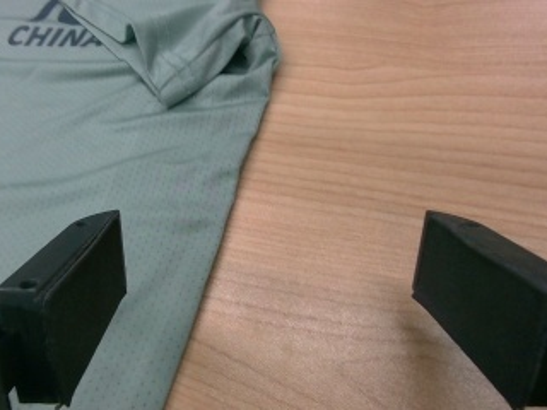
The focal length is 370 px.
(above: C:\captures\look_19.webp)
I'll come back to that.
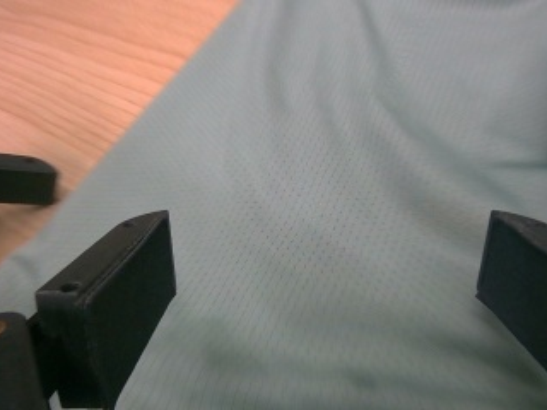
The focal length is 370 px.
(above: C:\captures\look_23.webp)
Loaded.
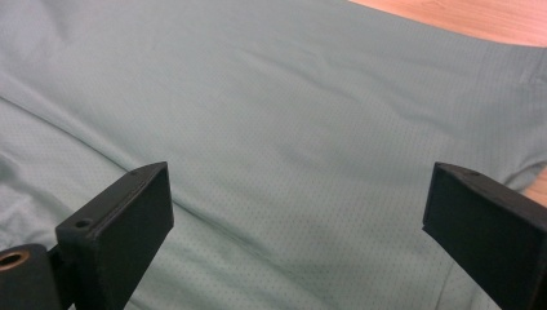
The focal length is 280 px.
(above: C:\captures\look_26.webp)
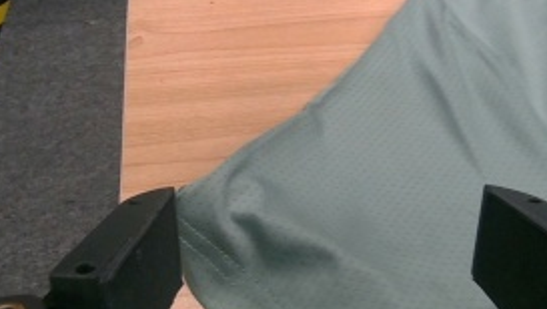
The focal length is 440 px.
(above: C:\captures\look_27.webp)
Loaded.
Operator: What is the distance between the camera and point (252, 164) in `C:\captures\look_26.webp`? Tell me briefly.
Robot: Roughly 0.179 meters from the viewpoint.
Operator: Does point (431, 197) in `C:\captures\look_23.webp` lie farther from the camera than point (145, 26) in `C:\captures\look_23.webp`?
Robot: No
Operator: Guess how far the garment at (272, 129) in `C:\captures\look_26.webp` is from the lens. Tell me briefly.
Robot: About 0.193 meters.
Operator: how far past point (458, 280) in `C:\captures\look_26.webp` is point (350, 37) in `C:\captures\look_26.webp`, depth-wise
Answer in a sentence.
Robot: That's about 0.101 meters.
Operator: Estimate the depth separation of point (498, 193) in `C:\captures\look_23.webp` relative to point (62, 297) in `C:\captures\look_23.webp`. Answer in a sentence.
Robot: Point (498, 193) in `C:\captures\look_23.webp` is farther by 0.069 meters.
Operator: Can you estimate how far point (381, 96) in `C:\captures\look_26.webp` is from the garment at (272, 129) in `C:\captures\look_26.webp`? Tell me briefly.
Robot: About 0.086 meters apart.
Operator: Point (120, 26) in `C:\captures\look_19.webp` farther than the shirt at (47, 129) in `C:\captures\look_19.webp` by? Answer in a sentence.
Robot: My estimate is 0.039 meters.
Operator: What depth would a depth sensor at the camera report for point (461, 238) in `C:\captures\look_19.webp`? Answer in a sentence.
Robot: I'd estimate 0.082 meters.
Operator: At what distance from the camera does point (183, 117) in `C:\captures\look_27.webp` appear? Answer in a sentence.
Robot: I'd say 0.189 meters.
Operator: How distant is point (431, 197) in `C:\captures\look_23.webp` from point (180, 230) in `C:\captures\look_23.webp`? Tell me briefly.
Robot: Around 0.101 meters.
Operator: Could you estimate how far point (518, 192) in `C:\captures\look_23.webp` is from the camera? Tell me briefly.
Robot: Approximately 0.130 meters.
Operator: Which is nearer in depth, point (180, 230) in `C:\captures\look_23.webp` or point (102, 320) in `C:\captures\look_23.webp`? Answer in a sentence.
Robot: Point (102, 320) in `C:\captures\look_23.webp` is closer.
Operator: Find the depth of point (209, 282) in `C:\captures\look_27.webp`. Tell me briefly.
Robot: Approximately 0.146 meters.
